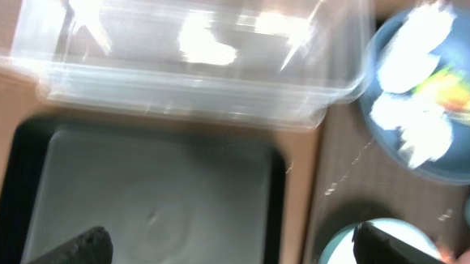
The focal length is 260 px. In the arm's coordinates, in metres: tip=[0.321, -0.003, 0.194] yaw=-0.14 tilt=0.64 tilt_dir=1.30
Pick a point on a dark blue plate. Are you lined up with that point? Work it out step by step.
Dark blue plate: at (459, 168)
Spot straight below the gripper: (211, 208)
Offset right in the image ≈ 0.276 m
Offset up in the image ≈ 0.046 m
Image right, in the arm's axes = (cos(yaw), sin(yaw)) = (cos(-0.14), sin(-0.14)) = (0.990, -0.140)
Image up, in the arm's axes = (-sin(yaw), cos(yaw)) = (0.140, 0.990)
Move = offset right × image right + offset up × image up = 0.276 × (0.990, -0.140) + 0.046 × (0.140, 0.990) = (0.280, 0.007) m
Target = tip + move = (0.321, -0.003) + (0.280, 0.007) = (0.601, 0.004) m
Length of the move = √(0.280² + 0.007²) = 0.280 m
Lined up (within 0.02 m)? 0.280 ≥ 0.02, so no
